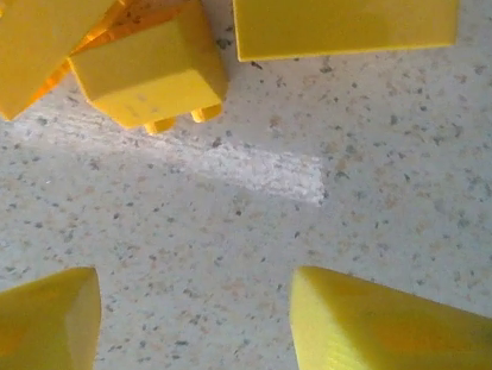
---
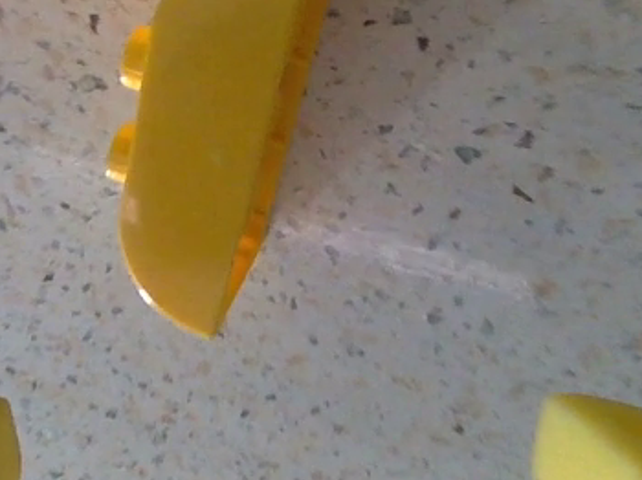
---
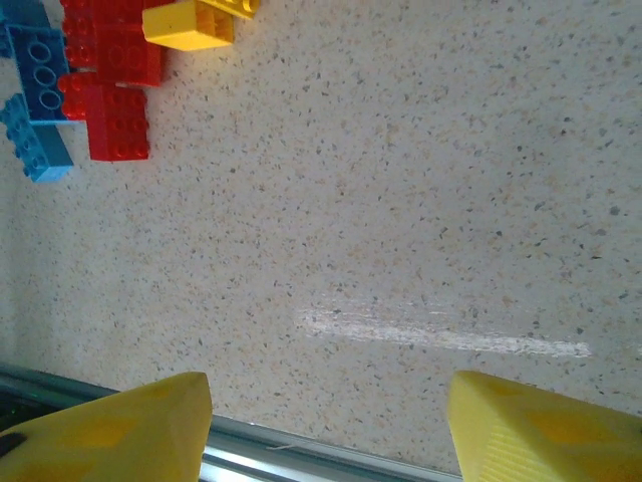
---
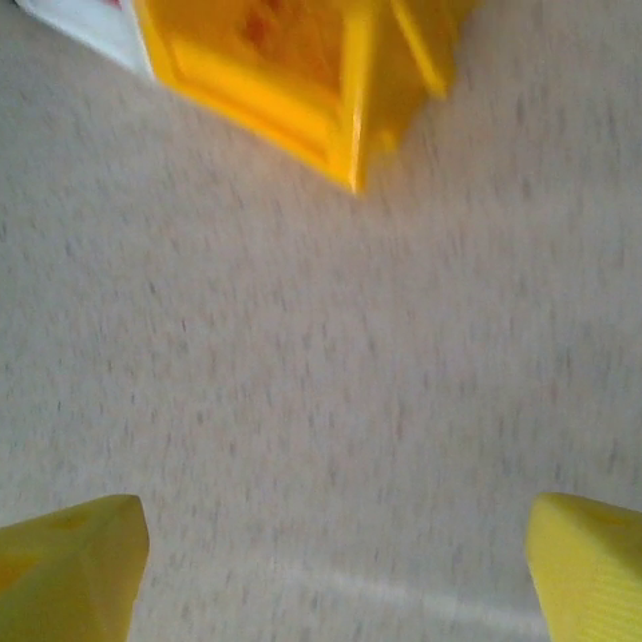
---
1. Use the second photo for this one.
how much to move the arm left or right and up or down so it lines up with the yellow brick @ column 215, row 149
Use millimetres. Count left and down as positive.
(8, -29)
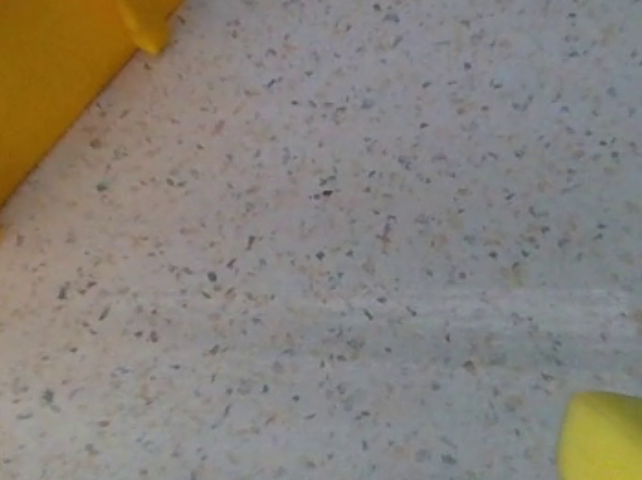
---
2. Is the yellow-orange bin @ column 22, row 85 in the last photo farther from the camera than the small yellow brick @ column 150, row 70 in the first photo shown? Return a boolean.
True
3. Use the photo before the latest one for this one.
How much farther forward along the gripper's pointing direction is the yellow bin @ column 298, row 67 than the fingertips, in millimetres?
169
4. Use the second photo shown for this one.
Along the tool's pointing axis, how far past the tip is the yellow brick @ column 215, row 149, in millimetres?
24
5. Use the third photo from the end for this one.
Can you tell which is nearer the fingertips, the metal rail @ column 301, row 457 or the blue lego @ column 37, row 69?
metal rail
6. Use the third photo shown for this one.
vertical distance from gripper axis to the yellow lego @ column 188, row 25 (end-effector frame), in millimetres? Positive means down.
-85
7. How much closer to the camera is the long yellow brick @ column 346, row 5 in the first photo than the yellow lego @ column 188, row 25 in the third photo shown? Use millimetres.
102
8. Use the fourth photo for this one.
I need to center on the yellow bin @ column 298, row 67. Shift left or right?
left
